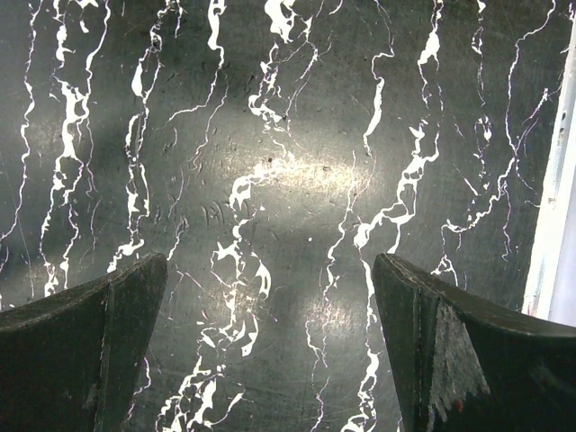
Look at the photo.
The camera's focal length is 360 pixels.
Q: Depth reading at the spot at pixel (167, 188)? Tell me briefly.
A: That's 11.6 inches.
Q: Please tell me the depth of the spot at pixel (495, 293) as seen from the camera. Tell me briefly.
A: Approximately 11.5 inches.
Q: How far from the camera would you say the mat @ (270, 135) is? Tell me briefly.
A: Somewhere near 11.5 inches.
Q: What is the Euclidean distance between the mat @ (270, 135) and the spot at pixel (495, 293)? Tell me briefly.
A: My estimate is 9.0 inches.
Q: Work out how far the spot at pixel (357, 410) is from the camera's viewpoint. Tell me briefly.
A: Depth: 11.6 inches.
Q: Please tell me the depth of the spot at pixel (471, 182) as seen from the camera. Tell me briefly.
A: I'd estimate 11.4 inches.
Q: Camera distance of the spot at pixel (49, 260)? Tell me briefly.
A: I'd say 11.7 inches.
